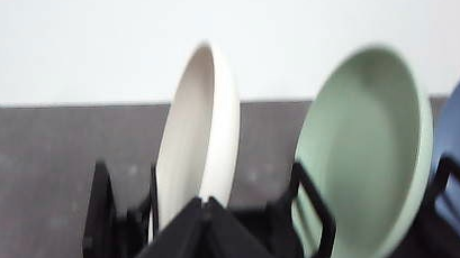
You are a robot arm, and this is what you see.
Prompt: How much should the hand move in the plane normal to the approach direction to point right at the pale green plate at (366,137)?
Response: You'd move 14.7 cm right and 11.5 cm down.

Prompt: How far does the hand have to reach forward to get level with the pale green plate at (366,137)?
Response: Approximately 32.2 cm.

